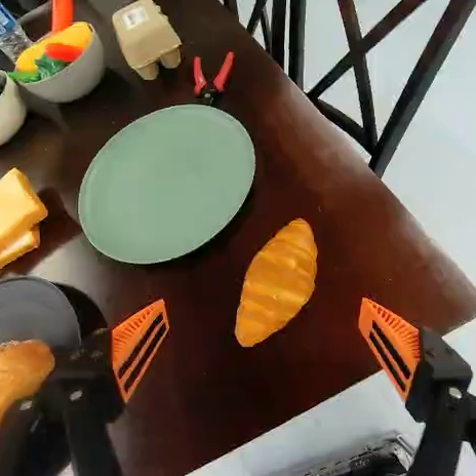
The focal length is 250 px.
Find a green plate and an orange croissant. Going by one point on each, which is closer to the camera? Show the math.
Green plate: at (167, 182), depth ≈ 34.3 cm
Orange croissant: at (279, 279), depth ≈ 22.8 cm
Depths: 22.8 < 34.3
Closer: orange croissant
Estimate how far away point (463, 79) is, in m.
1.24
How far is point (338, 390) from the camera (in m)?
0.23
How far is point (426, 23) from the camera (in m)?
1.43
